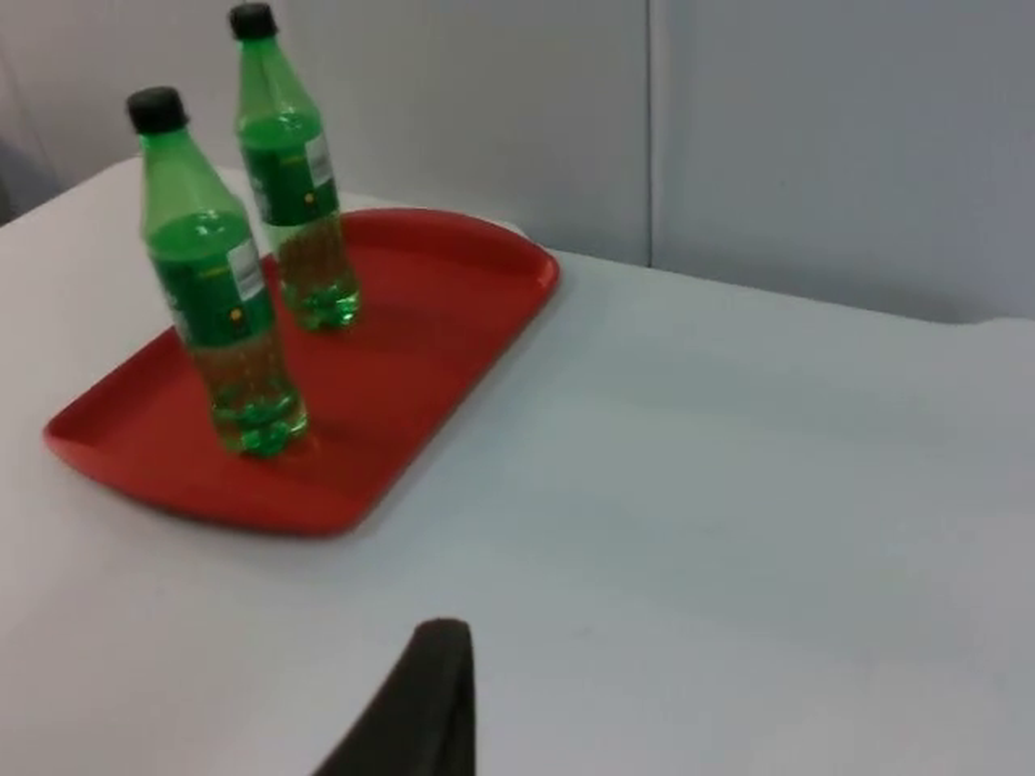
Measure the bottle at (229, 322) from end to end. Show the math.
Physical span ≈ 24.1 cm
Endpoints: (144, 91), (278, 452)
Apparent span = √((278 - 144)² + (452 - 91)²) = 385 px
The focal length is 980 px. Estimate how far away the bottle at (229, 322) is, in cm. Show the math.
Distance from the camera = focal length · physical span / apparent span = 980 · 24.1 / 385 = 61.3 cm
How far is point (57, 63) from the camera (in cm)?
106.5
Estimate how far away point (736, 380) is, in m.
0.700
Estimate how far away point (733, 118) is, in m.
0.741
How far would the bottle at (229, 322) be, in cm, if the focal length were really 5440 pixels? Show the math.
Distance from the camera = focal length · physical span / apparent span = 5440 · 24.1 / 385 = 340.5 cm
